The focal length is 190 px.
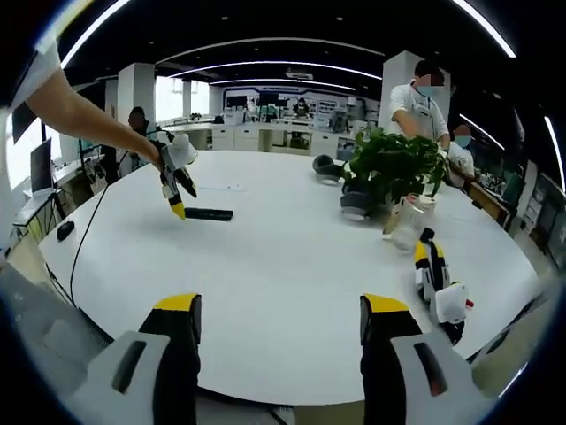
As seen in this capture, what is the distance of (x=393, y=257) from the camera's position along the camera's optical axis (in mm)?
387

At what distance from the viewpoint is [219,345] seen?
0.208 meters

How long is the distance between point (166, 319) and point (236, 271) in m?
0.275

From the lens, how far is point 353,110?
3638 millimetres

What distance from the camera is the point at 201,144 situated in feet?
9.099

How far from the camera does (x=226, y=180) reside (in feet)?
2.326

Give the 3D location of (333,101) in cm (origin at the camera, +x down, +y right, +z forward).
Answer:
(-259.1, 120.0, 365.5)

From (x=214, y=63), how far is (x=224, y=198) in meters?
3.946

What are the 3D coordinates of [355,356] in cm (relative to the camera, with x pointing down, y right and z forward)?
(21.1, 10.9, 20.0)

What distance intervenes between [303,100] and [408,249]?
414.4cm

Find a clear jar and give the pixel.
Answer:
[409,227]

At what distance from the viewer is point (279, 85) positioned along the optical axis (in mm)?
3623

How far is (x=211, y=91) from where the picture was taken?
367.6cm

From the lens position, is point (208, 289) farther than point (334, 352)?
Yes

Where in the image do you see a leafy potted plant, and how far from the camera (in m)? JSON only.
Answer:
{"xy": [393, 168], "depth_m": 0.454}

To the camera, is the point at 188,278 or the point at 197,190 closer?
the point at 188,278

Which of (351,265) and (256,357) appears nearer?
(256,357)

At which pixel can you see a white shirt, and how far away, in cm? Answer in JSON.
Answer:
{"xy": [416, 106], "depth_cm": 74.3}

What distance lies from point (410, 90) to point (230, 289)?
1270mm

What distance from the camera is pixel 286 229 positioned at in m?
0.462
